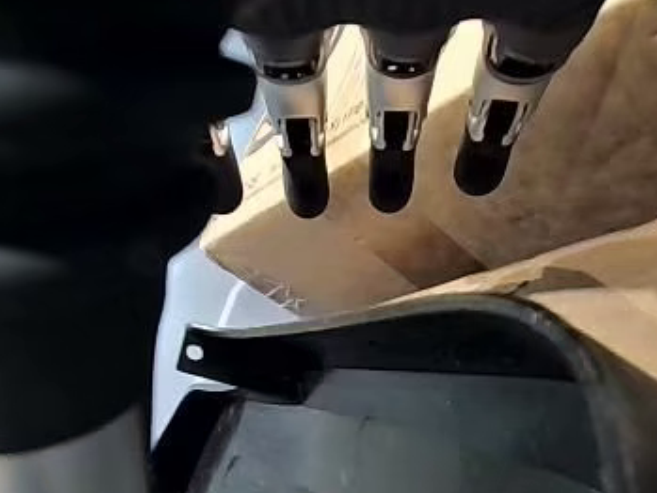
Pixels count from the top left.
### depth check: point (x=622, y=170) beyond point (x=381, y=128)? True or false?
True

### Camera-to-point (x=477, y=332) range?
13.4 centimeters

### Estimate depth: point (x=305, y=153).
15.5 centimeters

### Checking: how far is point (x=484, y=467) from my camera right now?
15.3 centimeters

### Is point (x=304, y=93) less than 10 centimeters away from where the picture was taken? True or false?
False

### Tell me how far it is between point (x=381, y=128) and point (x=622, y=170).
7.7 centimeters

